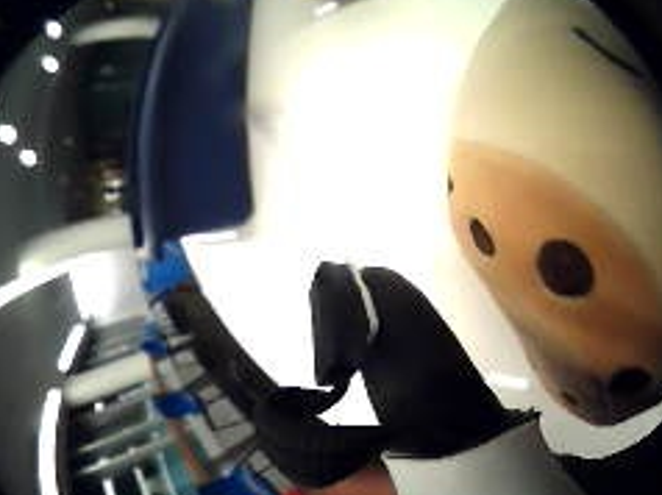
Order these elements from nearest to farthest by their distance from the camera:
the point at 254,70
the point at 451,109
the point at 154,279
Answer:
the point at 451,109 → the point at 254,70 → the point at 154,279

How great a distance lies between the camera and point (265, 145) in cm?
16.6

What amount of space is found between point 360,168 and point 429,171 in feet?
0.133

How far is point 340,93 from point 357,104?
0.052ft

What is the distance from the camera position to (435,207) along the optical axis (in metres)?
0.107

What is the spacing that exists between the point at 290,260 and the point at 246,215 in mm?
54

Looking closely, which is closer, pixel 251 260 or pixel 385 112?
pixel 385 112

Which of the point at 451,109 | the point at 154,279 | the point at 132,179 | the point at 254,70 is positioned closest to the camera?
the point at 451,109

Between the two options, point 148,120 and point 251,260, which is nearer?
point 148,120

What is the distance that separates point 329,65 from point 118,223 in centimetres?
412.6

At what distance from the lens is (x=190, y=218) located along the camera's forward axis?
0.432ft

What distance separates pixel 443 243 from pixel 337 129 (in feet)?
0.305

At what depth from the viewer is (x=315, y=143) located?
5.52 inches

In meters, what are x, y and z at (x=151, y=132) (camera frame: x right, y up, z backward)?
(-0.108, 0.075, -0.095)

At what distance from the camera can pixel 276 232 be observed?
176mm

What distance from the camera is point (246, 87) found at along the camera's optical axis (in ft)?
0.543

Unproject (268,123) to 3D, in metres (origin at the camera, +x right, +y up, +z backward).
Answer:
(-0.049, 0.104, -0.159)

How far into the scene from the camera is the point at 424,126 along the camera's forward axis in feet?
0.333

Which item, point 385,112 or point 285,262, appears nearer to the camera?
point 385,112

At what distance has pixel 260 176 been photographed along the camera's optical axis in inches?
6.91

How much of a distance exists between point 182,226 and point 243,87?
14.4cm

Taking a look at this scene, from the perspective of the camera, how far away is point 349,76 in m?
0.117

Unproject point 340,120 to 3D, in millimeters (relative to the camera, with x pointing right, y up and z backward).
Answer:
(8, 81, -127)
